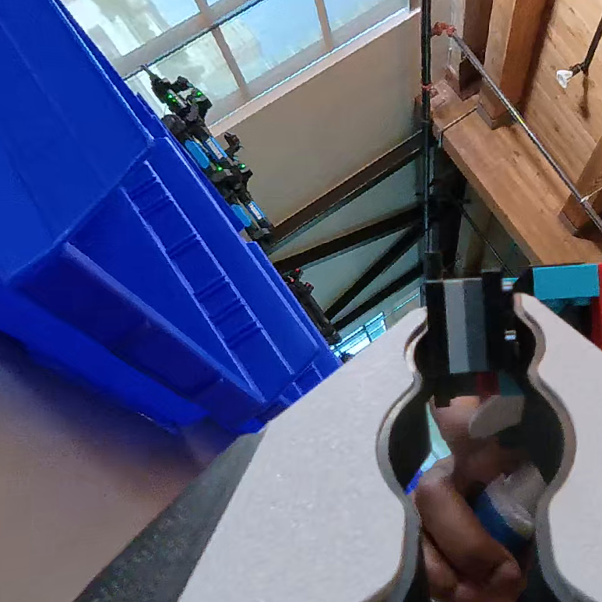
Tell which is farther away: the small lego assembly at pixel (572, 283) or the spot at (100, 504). the spot at (100, 504)
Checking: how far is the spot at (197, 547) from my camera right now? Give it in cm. 8.0 cm
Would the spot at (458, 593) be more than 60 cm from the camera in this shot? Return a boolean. false
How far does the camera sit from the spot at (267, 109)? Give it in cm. 481.9 cm
